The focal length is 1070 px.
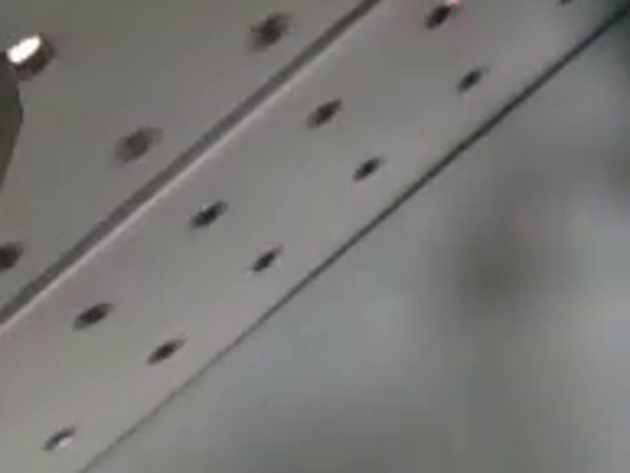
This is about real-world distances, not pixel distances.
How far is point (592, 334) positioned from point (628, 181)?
0.029 metres

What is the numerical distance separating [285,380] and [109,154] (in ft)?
0.217

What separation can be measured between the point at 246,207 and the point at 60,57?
5.2cm

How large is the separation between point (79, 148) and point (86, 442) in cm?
7.3

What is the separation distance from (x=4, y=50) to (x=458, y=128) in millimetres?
97

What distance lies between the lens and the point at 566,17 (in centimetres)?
19.1

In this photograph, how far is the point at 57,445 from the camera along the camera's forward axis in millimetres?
194

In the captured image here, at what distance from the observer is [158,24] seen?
137mm

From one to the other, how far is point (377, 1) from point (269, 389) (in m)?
0.077

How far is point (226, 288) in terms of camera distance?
19.0cm

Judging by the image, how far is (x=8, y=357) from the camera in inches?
6.59

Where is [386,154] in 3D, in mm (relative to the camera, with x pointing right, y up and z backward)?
(13, 15, -189)

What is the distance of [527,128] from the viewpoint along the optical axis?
20.0cm

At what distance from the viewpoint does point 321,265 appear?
204mm

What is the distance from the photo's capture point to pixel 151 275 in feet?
0.573

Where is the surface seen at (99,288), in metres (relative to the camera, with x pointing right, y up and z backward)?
(-0.034, -0.008, -0.169)

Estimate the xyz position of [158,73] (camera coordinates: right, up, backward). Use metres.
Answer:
(-0.021, 0.022, -0.143)

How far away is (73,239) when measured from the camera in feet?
0.517
